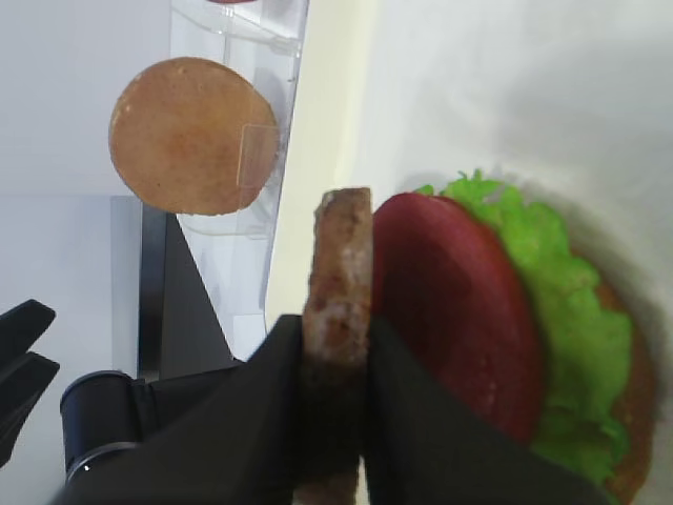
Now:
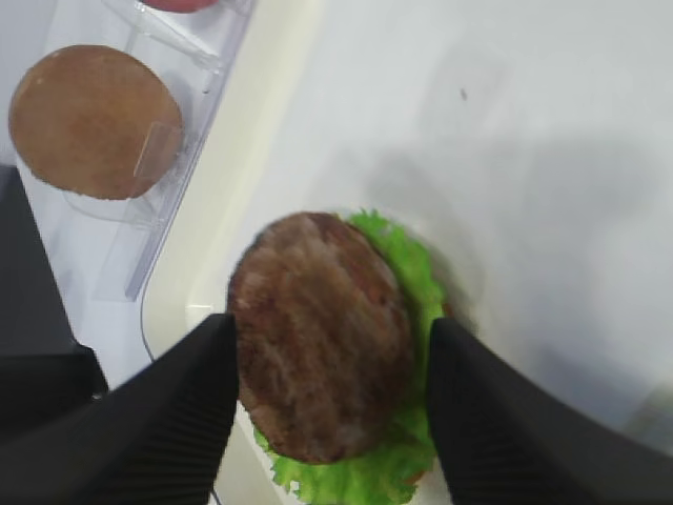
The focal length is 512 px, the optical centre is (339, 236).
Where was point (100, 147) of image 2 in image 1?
[199, 163]
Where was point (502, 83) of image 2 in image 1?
out of view
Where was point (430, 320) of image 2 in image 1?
[580, 316]
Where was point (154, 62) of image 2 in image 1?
[246, 65]
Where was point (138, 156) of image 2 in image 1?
[237, 164]
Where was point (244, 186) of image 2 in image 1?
[340, 173]
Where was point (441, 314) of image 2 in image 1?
[595, 305]
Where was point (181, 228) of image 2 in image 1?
[284, 232]
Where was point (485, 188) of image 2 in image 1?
[643, 101]
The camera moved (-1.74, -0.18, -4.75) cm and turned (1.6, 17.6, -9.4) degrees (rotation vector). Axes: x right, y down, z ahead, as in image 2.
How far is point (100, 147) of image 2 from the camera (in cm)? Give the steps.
Match in image 1: (199, 163)
Lens distortion: small
With the camera's turn undone = (199, 163) rotated by (-1.6, -17.6, 9.4) degrees = (26, 129)
Shift in x = 26 - 100 = -74 px
Pixels from centre = 26 - 339 = -313 px
Depth = (focal length * move right - pixels from centre * move ahead) / shift = (512 * (-1.74) - (-313) * (-4.75)) / (-74) = (-890.88 - 1486.75) / (-74) = -2377.63 / (-74) = 32.1 cm
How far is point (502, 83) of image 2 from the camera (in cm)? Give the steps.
Match in image 1: out of view, so can't triangulate
Depth ~ 18.0 cm
